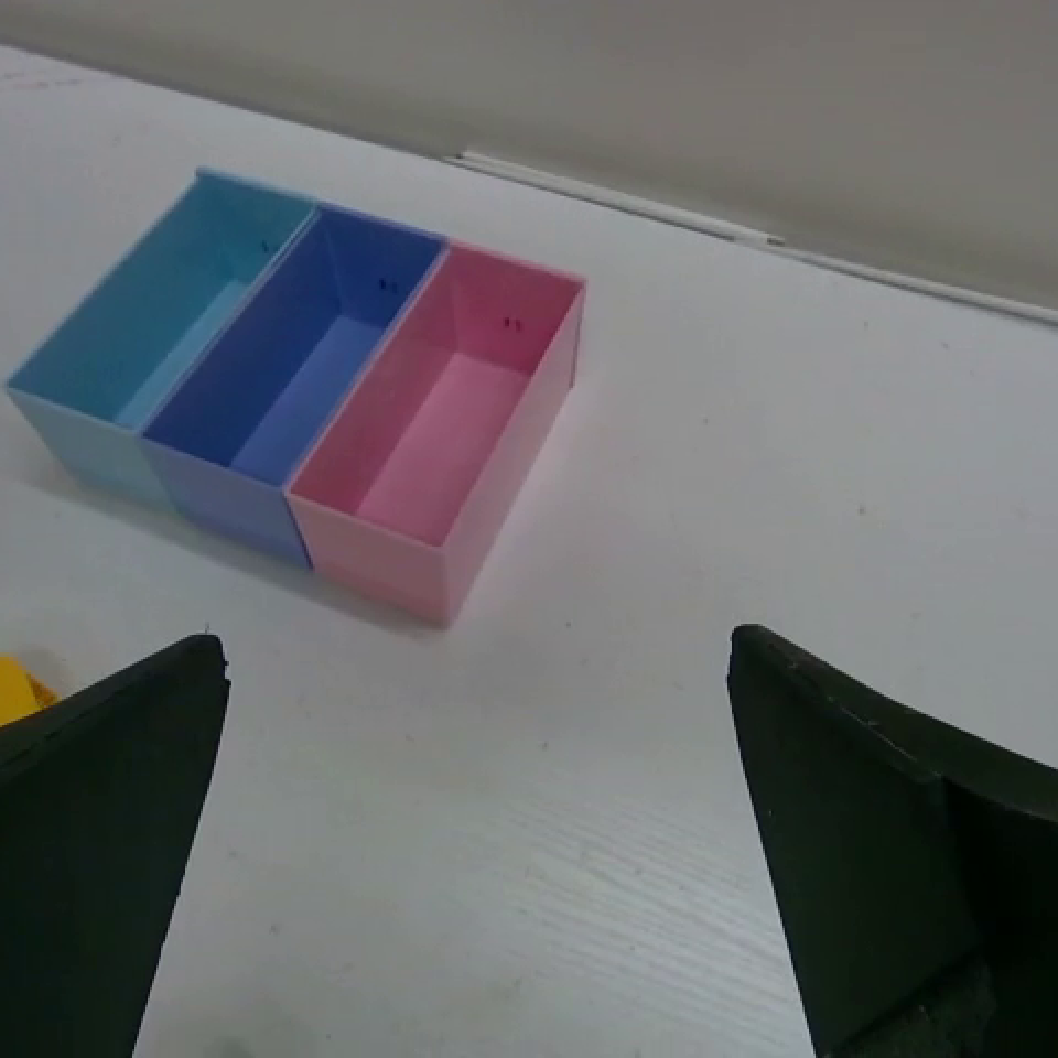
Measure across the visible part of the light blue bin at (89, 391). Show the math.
Real size ≈ 17.7 cm
Edges: (75, 474), (220, 175)
Apparent size = √((220 - 75)² + (474 - 175)²) = 332 px
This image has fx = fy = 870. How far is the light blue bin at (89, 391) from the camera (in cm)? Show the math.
Distance = focal length · real size / apparent size = 870 · 17.7 / 332 = 46.4 cm
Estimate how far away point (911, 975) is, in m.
0.083
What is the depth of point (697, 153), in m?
0.564
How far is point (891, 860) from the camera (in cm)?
8.7
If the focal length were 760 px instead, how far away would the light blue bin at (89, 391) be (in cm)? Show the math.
Distance = focal length · real size / apparent size = 760 · 17.7 / 332 = 40.5 cm
